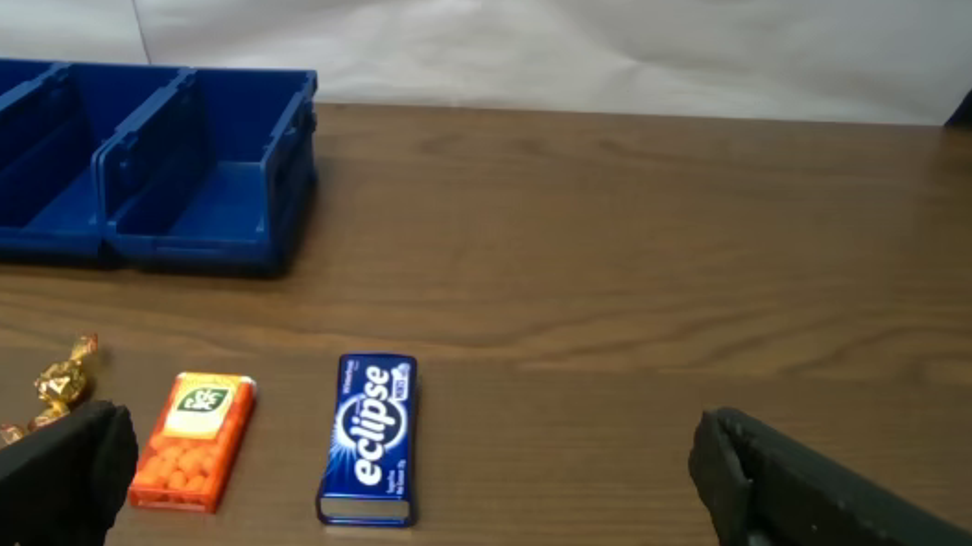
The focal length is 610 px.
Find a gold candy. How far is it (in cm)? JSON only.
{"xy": [63, 382], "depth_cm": 29.0}
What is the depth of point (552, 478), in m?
0.270
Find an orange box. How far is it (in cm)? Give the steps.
Pixel: (187, 458)
Edge pixels: (169, 508), (217, 374)
Size in the image = sqrt((217 - 169)^2 + (508 - 374)^2) = 142 px
Real size ≈ 6.2 cm
Distance = focal length * real size / size in the image = 610 * 6.2 / 142 = 26.6 cm
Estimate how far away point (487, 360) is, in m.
0.328
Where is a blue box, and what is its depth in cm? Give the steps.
Pixel: (367, 484)
Edge pixels: (332, 440), (414, 440)
Size in the image = 414 - 332 = 82 px
Real size ≈ 3.5 cm
Distance = focal length * real size / size in the image = 610 * 3.5 / 82 = 26.0 cm
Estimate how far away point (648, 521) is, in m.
0.255
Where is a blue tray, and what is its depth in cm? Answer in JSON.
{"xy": [109, 154], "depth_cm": 34.7}
